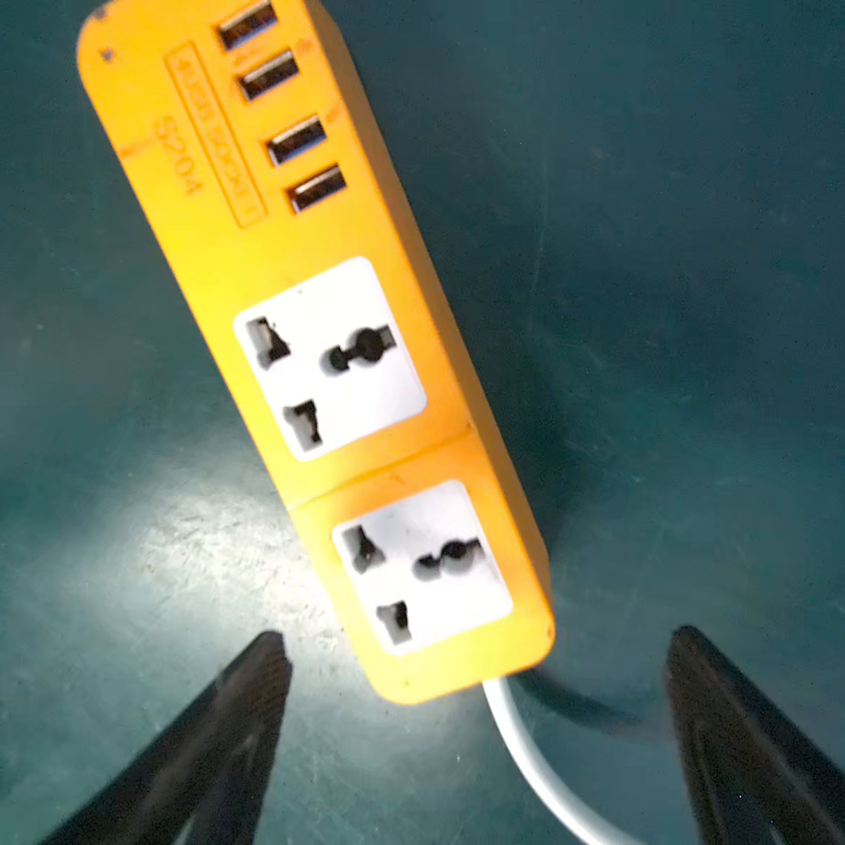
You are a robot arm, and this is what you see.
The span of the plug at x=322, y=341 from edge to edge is 3.4 cm.
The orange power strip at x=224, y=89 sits 9.3 cm from the camera.
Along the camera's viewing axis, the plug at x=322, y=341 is 10.4 cm out.
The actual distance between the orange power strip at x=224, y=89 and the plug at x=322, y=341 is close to 4.9 cm.
